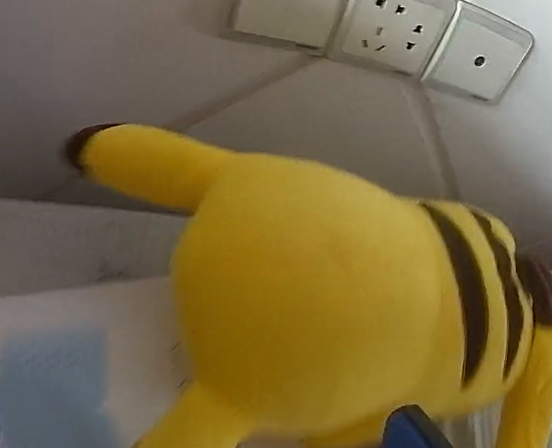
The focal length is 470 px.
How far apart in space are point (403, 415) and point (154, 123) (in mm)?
343

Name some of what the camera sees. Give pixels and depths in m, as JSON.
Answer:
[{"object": "socket panel", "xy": [376, 19], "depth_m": 0.321}, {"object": "white card", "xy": [67, 366], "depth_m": 0.228}, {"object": "yellow plush toy", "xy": [331, 306], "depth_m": 0.187}]

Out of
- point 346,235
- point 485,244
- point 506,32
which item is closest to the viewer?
point 346,235

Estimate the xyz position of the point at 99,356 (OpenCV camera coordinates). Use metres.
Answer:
(-0.097, 0.074, 0.238)

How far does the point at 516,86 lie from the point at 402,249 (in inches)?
11.25

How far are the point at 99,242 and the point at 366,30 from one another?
252mm

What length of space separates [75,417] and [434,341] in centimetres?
18.9

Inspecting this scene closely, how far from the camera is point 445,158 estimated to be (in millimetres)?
453

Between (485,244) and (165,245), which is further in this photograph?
(165,245)

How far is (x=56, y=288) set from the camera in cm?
27.3

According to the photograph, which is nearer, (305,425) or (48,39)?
(305,425)

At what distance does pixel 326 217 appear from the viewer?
196 millimetres

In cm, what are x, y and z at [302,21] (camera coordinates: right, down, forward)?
(2.5, -14.8, 31.8)

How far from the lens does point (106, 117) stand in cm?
37.5

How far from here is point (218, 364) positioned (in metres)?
0.201

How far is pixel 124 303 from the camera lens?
0.263 meters

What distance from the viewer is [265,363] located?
0.193 meters

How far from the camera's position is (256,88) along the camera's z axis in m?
0.371
